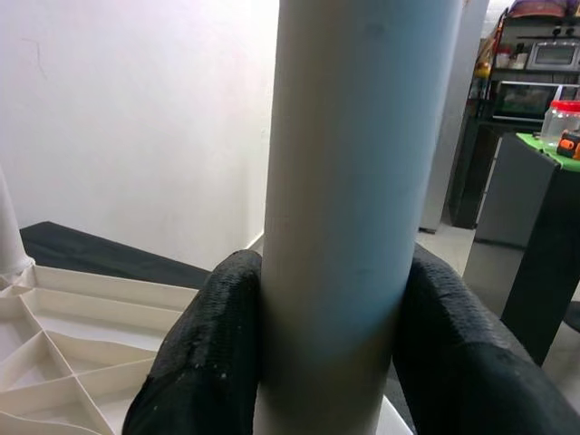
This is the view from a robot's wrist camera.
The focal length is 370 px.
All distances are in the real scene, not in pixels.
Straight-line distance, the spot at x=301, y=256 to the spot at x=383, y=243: 0.6in.
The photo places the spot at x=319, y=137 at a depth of 2.4in.
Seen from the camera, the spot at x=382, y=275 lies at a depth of 2.7in.
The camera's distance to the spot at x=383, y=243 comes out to 2.6in.
